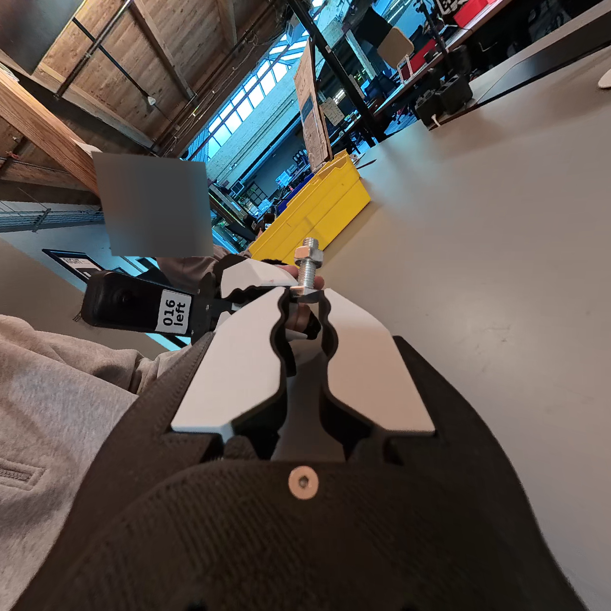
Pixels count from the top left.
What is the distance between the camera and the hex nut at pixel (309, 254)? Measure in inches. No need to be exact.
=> From the lens, the hex nut at pixel (309, 254) is about 6 in away.
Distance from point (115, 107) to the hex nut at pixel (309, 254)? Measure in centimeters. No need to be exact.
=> The actual distance between the hex nut at pixel (309, 254) and point (115, 107) is close to 571 cm.
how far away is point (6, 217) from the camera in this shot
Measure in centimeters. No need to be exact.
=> From the lens, point (6, 217) is about 310 cm away.
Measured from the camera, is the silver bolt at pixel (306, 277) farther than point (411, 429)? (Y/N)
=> Y
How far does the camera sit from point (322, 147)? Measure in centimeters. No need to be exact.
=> In this image, the depth of point (322, 147) is roughly 118 cm.
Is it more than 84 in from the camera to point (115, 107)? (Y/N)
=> Y
